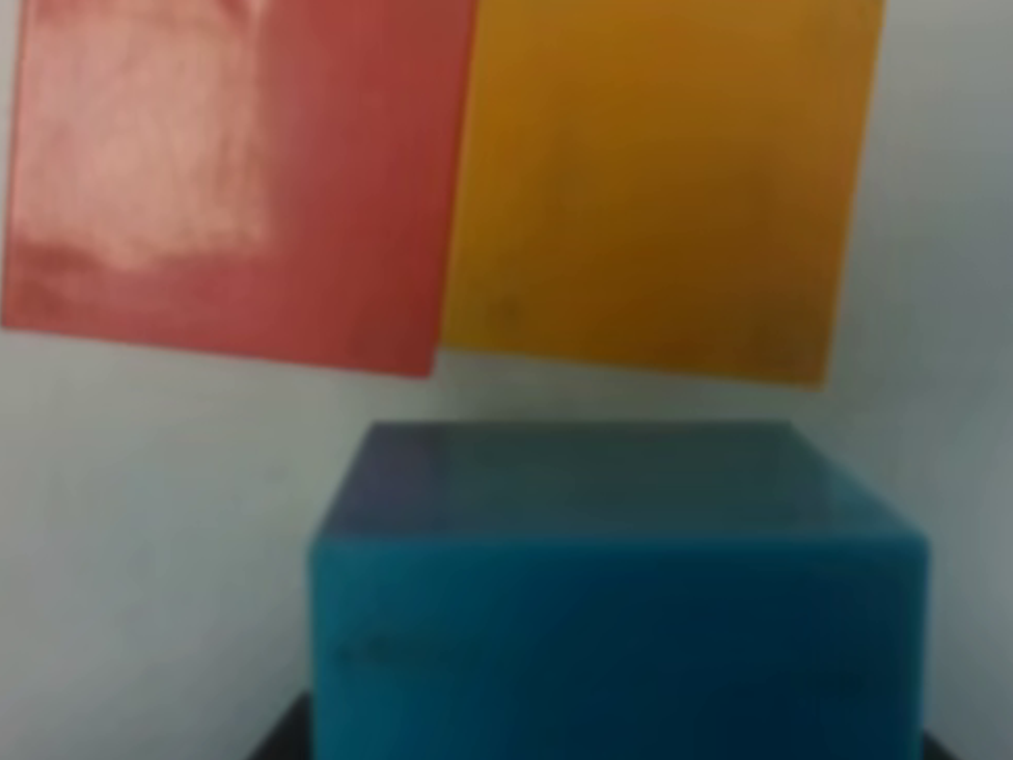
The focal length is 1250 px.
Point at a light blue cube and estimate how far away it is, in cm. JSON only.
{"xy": [619, 673], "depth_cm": 8.7}
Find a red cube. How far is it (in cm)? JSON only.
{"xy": [237, 148], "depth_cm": 12.0}
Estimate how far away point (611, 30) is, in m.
0.12
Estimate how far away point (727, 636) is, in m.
0.09
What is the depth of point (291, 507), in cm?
16.4
